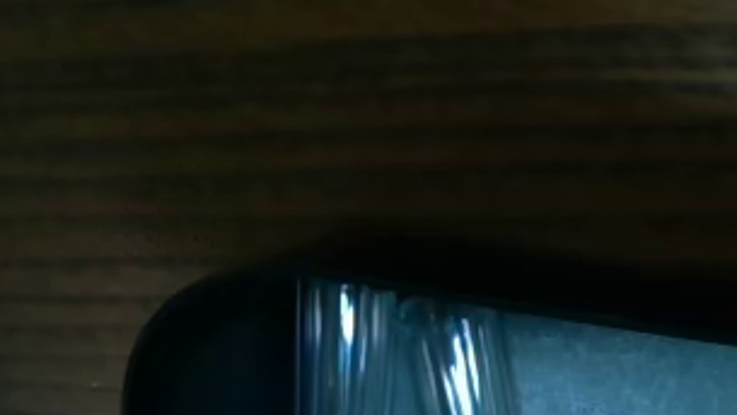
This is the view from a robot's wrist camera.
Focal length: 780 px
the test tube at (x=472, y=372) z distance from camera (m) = 0.140
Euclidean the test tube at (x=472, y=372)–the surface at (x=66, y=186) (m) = 0.081
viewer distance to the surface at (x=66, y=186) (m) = 0.153
